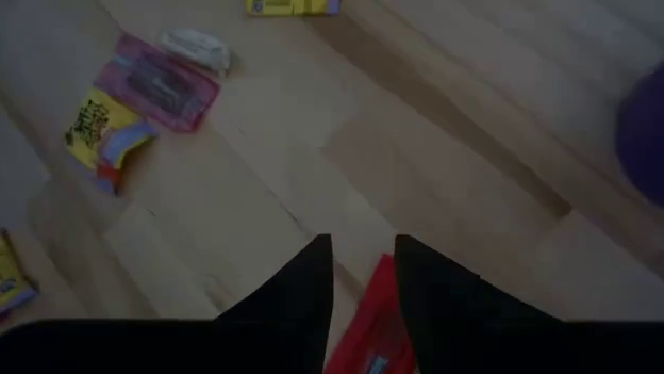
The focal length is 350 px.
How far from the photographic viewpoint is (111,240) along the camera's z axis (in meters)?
0.289

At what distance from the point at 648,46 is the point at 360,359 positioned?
281 mm

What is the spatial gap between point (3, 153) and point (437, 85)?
0.395 m

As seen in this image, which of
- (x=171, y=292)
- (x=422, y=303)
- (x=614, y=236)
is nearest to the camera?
(x=422, y=303)

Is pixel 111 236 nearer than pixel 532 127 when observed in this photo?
No

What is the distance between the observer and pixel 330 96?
0.265 meters

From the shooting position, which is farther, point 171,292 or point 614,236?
point 171,292

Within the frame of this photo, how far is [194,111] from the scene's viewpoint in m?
0.286

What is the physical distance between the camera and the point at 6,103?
332 mm

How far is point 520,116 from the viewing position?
0.771 ft

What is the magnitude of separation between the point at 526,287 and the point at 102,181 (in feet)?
1.099

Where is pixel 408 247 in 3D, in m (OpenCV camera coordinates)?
(0.021, 0.017, 0.096)

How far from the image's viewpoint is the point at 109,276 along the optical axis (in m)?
0.286

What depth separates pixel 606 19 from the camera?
23.1 centimetres

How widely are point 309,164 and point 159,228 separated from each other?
0.135 m

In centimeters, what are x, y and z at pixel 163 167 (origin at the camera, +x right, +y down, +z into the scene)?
(-14.0, -1.6, 28.8)

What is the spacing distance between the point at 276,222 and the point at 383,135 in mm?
102

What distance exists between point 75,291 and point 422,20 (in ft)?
1.170

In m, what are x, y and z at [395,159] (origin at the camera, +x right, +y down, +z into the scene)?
(0.045, -0.020, 0.249)

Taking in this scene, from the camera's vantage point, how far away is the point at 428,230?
238 mm

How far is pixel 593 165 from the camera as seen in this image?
0.222 m

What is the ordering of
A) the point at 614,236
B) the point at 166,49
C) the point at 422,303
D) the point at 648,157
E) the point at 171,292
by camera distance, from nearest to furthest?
the point at 422,303 < the point at 648,157 < the point at 614,236 < the point at 171,292 < the point at 166,49
